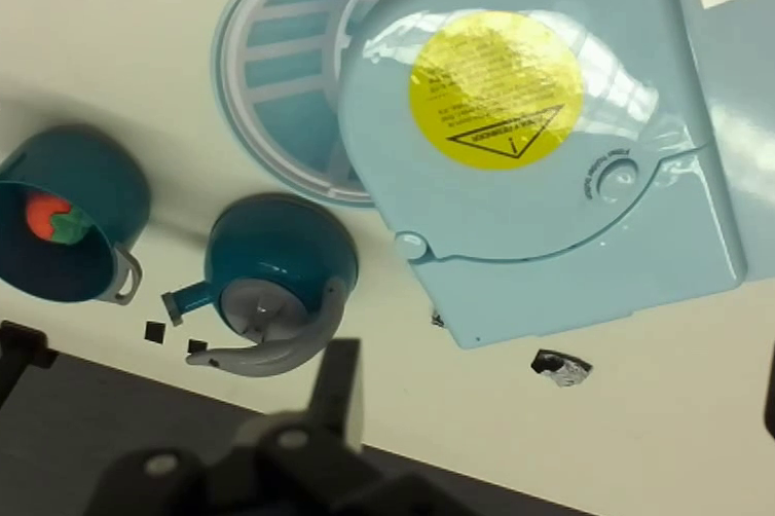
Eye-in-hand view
Query: In a top-to-bottom list of what's in the photo, would the teal kettle at column 277, row 284 be placed after the yellow round sticker at column 496, row 91?
1) yes 2) no
Result: 1)
Query: Suppose a depth sensor's output is colored so far things are bright and near things are dark. Which of the teal kettle at column 277, row 284 or the yellow round sticker at column 496, row 91 shows up brighter?
1) the teal kettle 2) the yellow round sticker
Result: 1)
Query: Dragging both straight at the camera, does the yellow round sticker at column 496, row 91 reach it after the teal kettle at column 277, row 284?
1) yes 2) no
Result: 2)
Query: If an outpainting tool extended the scene outward past the teal kettle at column 277, row 284, away from the small round button at column 615, row 186, which border would grow, right or left?
1) left 2) right
Result: 1)
Query: A person faces the camera. To push the teal kettle at column 277, row 284 toward the yellow round sticker at column 496, row 91, which way should they slide it, their right or left?
1) left 2) right
Result: 1)
